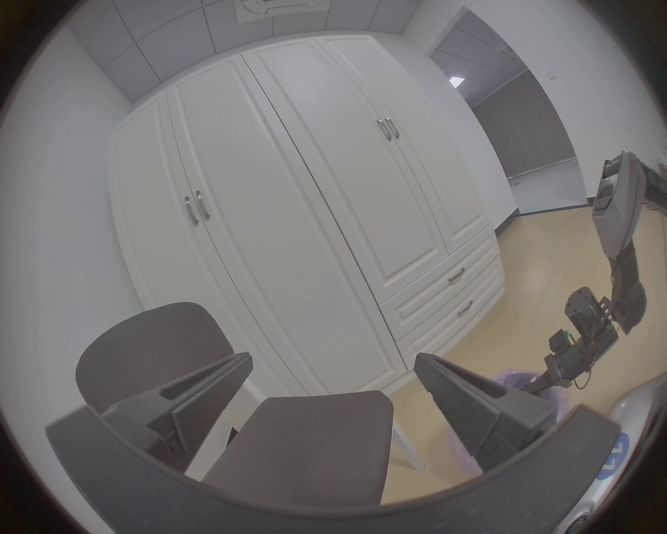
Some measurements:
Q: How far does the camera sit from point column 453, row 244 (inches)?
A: 28.0 inches.
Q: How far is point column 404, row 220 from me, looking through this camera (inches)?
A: 25.8 inches.
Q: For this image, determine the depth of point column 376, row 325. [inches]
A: 25.7 inches.
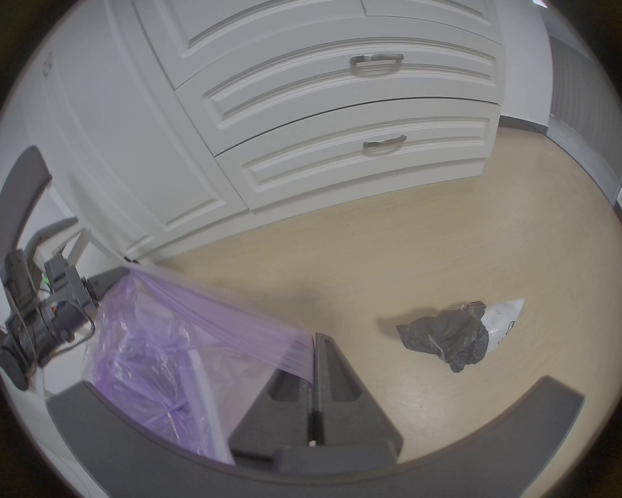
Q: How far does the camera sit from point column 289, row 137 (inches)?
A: 13.0 inches.
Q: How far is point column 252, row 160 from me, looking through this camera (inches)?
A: 14.3 inches.
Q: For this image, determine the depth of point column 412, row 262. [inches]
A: 13.0 inches.
